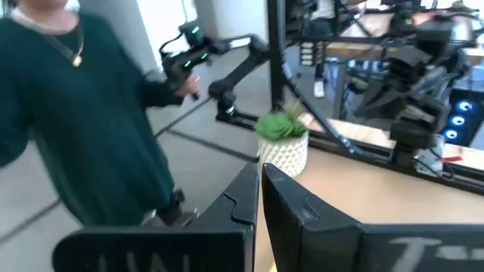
the green plant located at column 280, row 127 - width ... 11.4 cm
